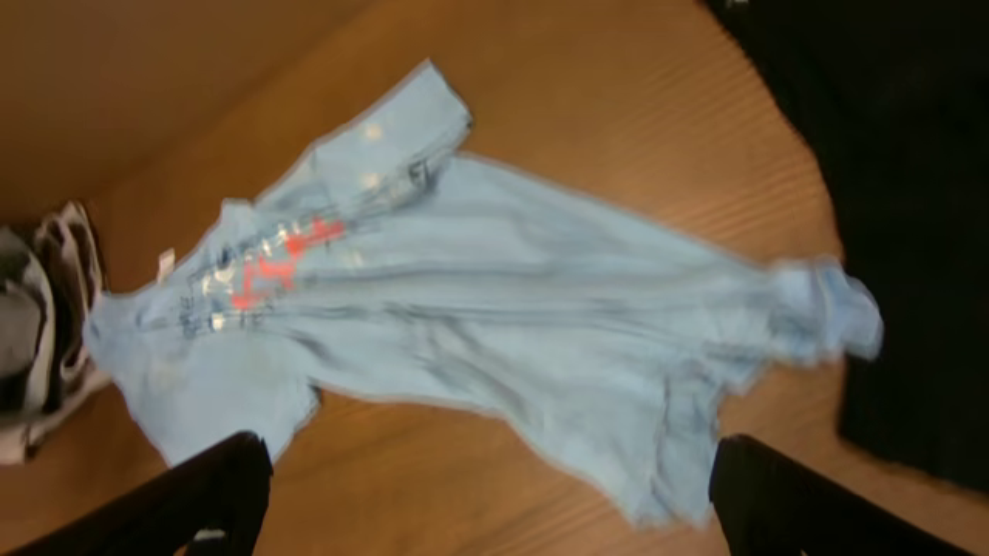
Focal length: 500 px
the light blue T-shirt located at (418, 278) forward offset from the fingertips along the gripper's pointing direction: 36 centimeters.
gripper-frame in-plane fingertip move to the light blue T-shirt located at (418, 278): Left by 7 centimeters and down by 13 centimeters.
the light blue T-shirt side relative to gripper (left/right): Left.
